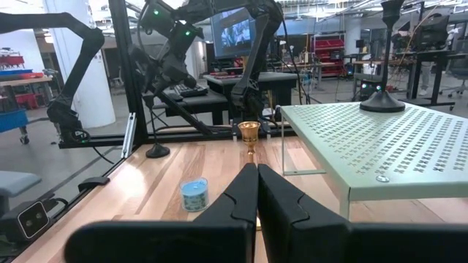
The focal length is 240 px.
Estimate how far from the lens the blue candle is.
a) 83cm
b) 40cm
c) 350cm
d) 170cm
b
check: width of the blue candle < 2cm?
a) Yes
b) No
b
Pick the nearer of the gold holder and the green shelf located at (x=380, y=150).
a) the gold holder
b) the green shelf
b
